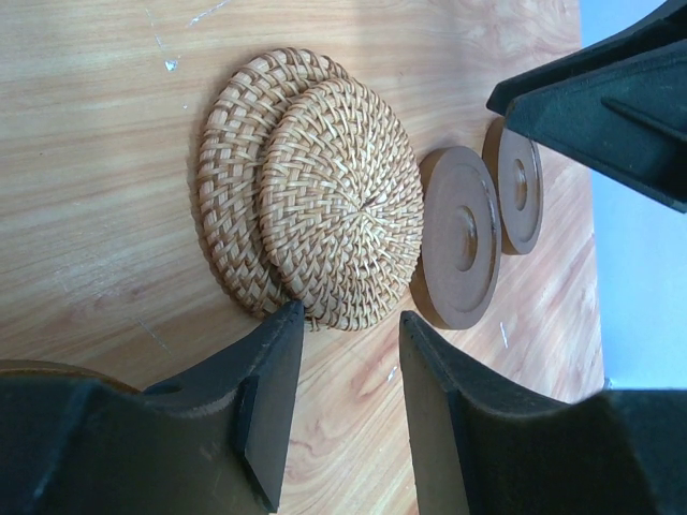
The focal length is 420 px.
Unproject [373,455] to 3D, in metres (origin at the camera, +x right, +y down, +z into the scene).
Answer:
(0.011, 0.093, 0.200)

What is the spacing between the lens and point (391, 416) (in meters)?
0.211

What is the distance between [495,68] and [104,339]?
12.40 inches

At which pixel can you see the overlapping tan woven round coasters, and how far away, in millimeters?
(322, 204), 152 millimeters

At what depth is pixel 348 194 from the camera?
0.534ft

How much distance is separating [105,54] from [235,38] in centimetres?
4.5

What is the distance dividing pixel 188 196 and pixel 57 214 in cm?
3.5

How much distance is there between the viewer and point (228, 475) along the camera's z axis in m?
0.067

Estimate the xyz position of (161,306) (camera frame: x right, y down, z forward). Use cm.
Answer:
(-5.4, 1.3, 12.0)

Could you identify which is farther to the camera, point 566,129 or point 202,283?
point 566,129

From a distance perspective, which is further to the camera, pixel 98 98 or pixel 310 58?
pixel 310 58

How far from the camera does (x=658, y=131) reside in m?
0.162

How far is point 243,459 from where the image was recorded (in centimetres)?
7.4

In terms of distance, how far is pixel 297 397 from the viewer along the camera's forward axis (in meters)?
0.162

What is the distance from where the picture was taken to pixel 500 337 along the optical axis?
326 mm

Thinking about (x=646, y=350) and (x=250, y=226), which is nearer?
(x=250, y=226)

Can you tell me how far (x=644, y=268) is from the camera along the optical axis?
63.2 cm

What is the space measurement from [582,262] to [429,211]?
16.89 inches
